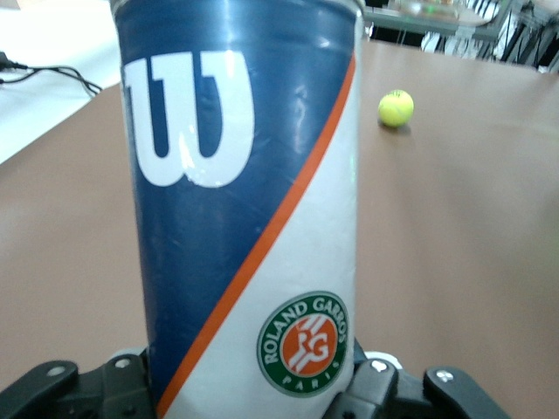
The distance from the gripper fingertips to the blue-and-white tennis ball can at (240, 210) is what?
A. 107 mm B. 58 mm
A. 107 mm
